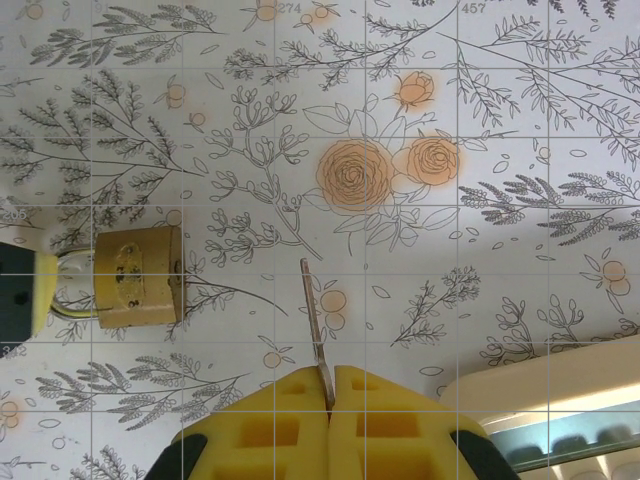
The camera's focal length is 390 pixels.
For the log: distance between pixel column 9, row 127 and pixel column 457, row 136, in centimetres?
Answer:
24.6 centimetres
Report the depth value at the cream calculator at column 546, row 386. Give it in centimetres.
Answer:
16.5 centimetres
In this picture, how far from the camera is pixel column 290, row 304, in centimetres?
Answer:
19.8 centimetres
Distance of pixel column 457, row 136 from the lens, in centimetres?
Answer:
20.2 centimetres
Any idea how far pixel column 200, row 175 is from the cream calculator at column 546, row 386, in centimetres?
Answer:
19.2 centimetres
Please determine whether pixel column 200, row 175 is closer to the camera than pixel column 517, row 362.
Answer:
no
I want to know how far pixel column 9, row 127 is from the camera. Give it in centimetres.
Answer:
21.6 centimetres
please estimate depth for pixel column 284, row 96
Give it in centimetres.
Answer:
20.9 centimetres
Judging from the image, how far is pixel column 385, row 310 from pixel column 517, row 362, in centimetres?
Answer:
6.4 centimetres
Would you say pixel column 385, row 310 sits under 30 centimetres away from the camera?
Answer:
yes
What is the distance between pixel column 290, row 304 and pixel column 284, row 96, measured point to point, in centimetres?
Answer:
11.0 centimetres
